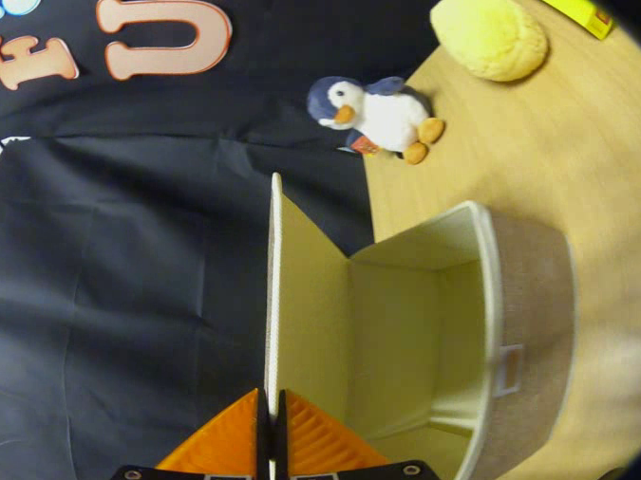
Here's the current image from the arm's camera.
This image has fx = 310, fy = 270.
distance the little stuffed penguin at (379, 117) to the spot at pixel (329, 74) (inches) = 12.7
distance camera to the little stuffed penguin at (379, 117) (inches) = 18.1
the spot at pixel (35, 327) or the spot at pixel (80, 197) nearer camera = spot at pixel (35, 327)
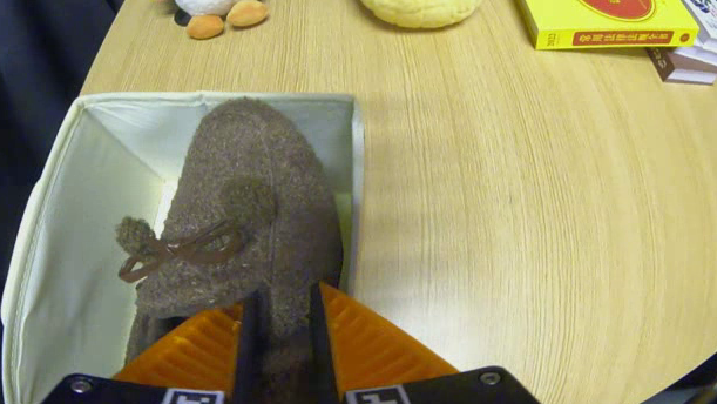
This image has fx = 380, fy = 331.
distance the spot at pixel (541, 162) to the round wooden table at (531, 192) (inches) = 1.6
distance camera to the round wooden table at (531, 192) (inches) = 14.4
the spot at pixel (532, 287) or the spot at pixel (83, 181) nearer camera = spot at pixel (83, 181)
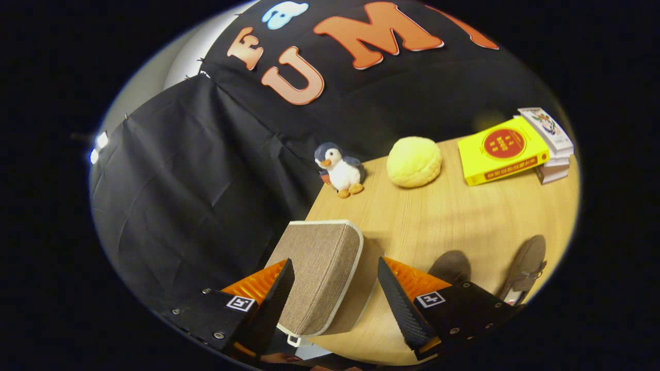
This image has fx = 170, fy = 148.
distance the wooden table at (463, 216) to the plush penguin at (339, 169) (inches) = 17.0
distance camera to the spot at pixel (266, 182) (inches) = 38.9
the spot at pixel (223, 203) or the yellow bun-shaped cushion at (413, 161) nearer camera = yellow bun-shaped cushion at (413, 161)
